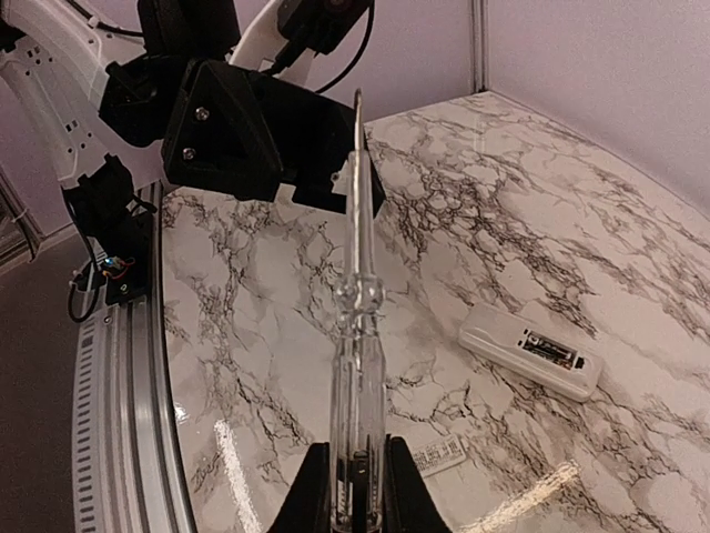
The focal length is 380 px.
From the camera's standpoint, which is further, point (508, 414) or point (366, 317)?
point (508, 414)

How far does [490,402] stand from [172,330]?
1.085ft

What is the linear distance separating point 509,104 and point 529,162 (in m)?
0.237

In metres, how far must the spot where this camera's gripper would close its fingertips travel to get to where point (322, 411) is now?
0.221

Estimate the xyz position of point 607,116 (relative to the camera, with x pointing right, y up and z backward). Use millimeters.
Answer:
(450, 255, -520)

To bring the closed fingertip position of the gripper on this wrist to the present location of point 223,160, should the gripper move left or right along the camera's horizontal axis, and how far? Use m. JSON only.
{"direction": "left", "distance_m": 0.063}

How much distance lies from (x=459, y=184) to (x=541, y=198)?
0.114m

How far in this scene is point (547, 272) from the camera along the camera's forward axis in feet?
1.206

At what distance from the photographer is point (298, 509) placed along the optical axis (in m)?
0.063

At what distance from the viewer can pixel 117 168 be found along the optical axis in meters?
0.412

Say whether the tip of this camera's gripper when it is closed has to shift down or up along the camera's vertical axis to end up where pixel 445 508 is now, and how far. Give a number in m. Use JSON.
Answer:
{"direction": "down", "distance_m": 0.123}

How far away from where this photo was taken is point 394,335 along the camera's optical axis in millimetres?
347

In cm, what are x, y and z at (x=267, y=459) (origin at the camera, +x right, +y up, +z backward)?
(-6.3, -15.6, -27.6)

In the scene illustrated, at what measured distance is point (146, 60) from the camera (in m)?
0.236

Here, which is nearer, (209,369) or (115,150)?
(209,369)

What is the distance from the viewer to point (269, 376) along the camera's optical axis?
0.333 metres

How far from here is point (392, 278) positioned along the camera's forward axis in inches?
15.68

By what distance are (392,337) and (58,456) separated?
372 mm

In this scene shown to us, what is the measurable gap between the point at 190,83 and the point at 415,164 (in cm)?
42.4

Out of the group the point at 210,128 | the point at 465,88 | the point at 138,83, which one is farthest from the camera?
the point at 465,88

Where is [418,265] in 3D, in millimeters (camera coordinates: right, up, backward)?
(77, -2, -404)

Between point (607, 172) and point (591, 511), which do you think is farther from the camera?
point (607, 172)

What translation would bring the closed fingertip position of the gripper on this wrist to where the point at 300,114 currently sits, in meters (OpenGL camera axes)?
(-0.028, 0.135, -0.109)

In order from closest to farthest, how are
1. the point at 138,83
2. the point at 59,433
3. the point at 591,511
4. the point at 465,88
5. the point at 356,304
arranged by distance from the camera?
the point at 356,304 → the point at 591,511 → the point at 138,83 → the point at 59,433 → the point at 465,88

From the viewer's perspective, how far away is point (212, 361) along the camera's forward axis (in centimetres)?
35.4

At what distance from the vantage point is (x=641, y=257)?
355 millimetres

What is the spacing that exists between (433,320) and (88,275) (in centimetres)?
49.8
